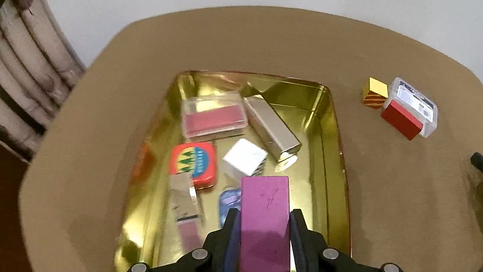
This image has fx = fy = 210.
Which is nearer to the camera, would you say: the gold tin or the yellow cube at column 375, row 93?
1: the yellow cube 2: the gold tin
2
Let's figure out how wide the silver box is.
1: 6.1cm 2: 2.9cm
2
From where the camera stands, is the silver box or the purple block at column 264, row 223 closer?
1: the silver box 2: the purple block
2
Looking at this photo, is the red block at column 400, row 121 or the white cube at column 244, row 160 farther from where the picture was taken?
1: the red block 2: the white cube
1
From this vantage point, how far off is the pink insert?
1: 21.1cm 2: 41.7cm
1
